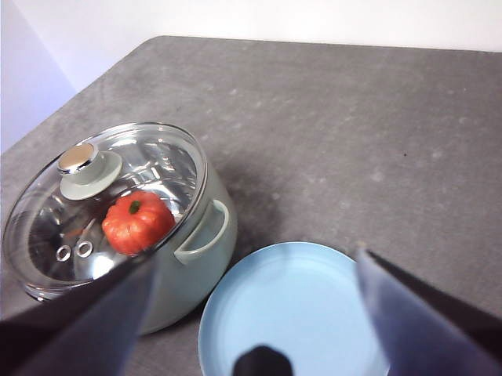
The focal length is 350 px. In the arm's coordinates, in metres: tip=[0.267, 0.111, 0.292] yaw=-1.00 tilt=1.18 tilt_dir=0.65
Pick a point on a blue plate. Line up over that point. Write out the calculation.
Blue plate: pixel (307, 305)
Where the gripper would land: below the image
Gap right in the image ≈ 0.010 m
Gap up in the image ≈ 0.116 m
Image right, in the arm's axes = (cos(yaw), sin(yaw)) = (cos(-1.00), sin(-1.00)) = (0.540, -0.841)
Image up, in the arm's axes = (-sin(yaw), cos(yaw)) = (0.841, 0.540)
Move = gap right × image right + gap up × image up = 0.010 × (0.540, -0.841) + 0.116 × (0.841, 0.540) = (0.103, 0.054) m
Target = tip + move = (0.267, 0.111) + (0.103, 0.054) = (0.370, 0.165) m
Distance to move = √(0.103² + 0.054²) = 0.116 m
Already lined up (within 0.02 m)? 0.116 ≥ 0.02, so no
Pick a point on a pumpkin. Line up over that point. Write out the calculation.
Pumpkin: pixel (137, 222)
Where the gripper would land: below the image
Gap right in the image ≈ -0.170 m
Gap up in the image ≈ 0.184 m
Image right, in the arm's axes = (cos(yaw), sin(yaw)) = (cos(-1.00), sin(-1.00)) = (0.540, -0.841)
Image up, in the arm's axes = (-sin(yaw), cos(yaw)) = (0.841, 0.540)
Move = gap right × image right + gap up × image up = -0.170 × (0.540, -0.841) + 0.184 × (0.841, 0.540) = (0.063, 0.242) m
Target = tip + move = (0.267, 0.111) + (0.063, 0.242) = (0.330, 0.353) m
Distance to move = √(0.063² + 0.242²) = 0.250 m
Already lined up (within 0.02 m)? 0.250 ≥ 0.02, so no
